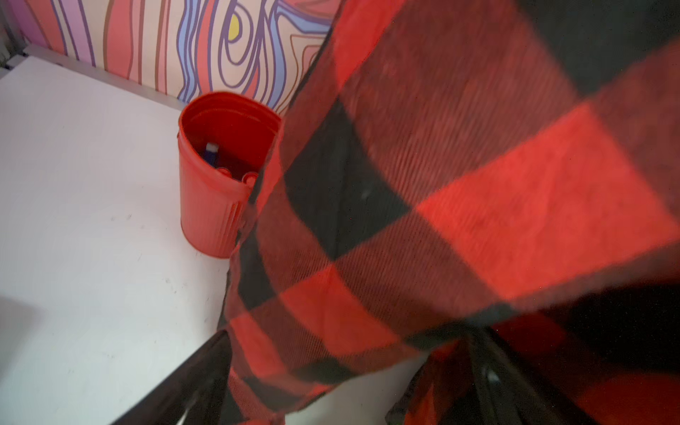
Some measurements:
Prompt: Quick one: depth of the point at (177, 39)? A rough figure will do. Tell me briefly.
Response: In camera coordinates, the point at (177, 39) has a depth of 34 centimetres.

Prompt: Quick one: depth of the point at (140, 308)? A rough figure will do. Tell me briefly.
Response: In camera coordinates, the point at (140, 308) has a depth of 24 centimetres.

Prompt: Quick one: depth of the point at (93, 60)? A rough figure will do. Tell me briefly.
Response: In camera coordinates, the point at (93, 60) has a depth of 35 centimetres.

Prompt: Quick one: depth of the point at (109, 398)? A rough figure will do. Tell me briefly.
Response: In camera coordinates, the point at (109, 398) has a depth of 21 centimetres.

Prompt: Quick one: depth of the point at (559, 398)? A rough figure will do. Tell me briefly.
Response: In camera coordinates, the point at (559, 398) has a depth of 6 centimetres.

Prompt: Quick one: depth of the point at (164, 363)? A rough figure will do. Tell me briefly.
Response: In camera coordinates, the point at (164, 363) has a depth of 23 centimetres.

